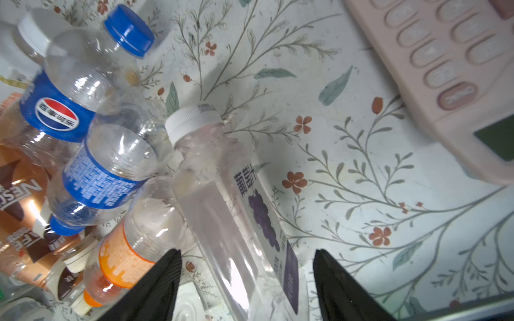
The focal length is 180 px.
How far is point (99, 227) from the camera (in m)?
0.22
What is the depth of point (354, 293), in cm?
6.4
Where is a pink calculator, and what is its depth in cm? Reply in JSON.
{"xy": [443, 44], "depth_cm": 10.4}
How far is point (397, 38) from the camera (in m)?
0.11
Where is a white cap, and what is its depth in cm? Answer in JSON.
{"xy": [190, 118], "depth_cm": 11.8}
